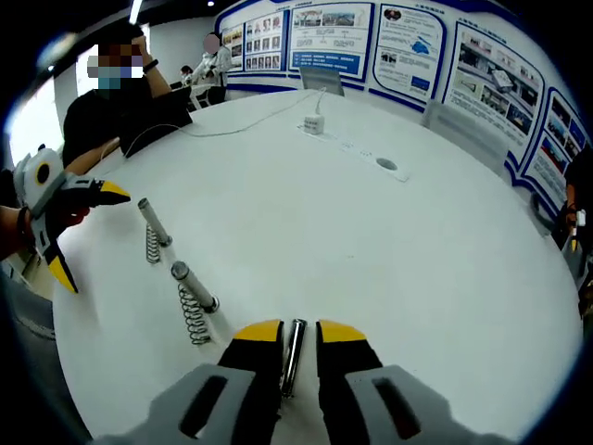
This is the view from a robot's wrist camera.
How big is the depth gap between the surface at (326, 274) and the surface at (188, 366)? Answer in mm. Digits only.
64
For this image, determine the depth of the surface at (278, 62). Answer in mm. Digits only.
2102
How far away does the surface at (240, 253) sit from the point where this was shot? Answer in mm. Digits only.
174
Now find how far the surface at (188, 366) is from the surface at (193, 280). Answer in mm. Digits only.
74
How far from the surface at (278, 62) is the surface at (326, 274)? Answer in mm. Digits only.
3177
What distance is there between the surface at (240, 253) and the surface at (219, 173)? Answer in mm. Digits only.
150
